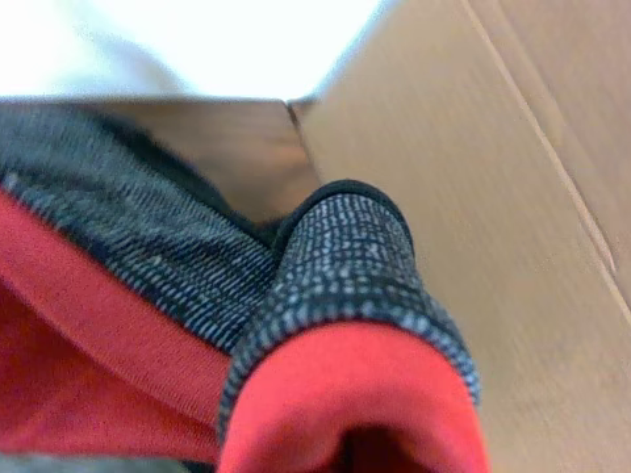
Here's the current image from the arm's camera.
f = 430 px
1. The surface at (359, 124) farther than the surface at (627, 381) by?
Close to 0.11 m.
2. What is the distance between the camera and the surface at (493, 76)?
About 0.23 m from the camera.
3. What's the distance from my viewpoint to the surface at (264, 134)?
Maybe 0.35 m.
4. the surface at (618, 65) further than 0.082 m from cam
yes
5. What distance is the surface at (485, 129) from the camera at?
That's 0.24 m.
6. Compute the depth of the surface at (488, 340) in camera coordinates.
Depth: 0.26 m.
